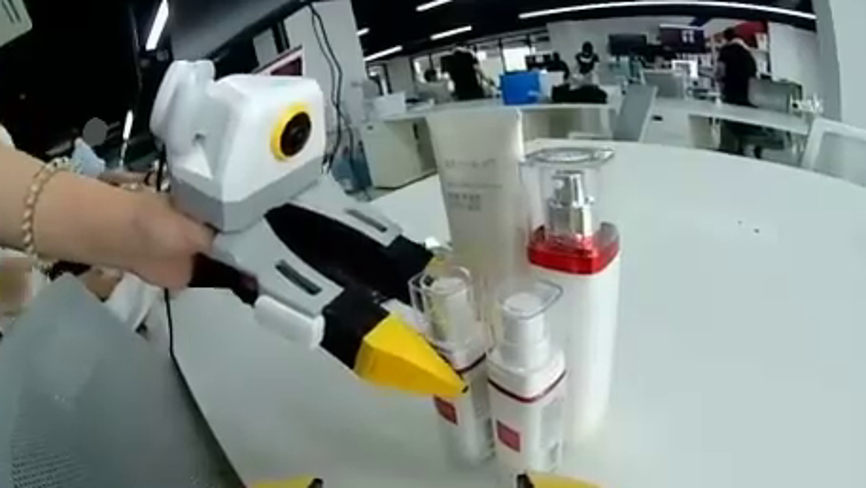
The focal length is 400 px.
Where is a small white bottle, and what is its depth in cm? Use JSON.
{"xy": [528, 358], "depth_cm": 15.2}
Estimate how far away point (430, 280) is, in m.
0.18
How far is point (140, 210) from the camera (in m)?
0.19
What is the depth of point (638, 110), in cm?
170.9
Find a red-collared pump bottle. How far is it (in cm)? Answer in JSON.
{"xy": [573, 241], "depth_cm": 16.2}
